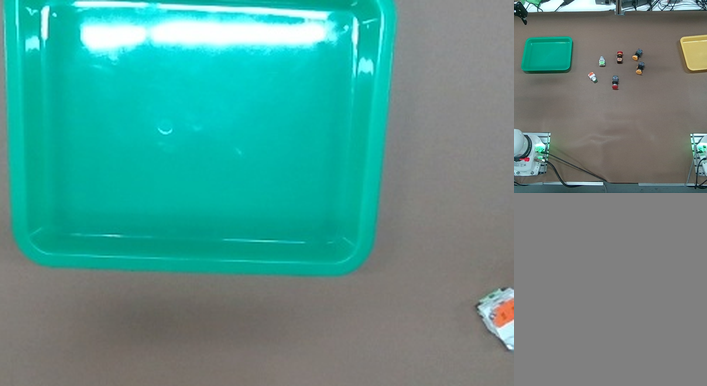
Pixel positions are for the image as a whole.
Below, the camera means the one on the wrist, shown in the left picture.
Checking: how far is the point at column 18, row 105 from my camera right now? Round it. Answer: Roughly 46cm.
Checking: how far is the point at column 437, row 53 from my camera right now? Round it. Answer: Roughly 53cm.
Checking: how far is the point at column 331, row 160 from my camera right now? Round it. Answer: Roughly 53cm.
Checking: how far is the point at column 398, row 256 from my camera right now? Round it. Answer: Roughly 55cm.
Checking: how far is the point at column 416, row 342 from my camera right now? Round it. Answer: Roughly 57cm.
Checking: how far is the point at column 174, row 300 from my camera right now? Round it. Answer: Roughly 53cm.
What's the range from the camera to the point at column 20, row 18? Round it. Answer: Roughly 45cm.
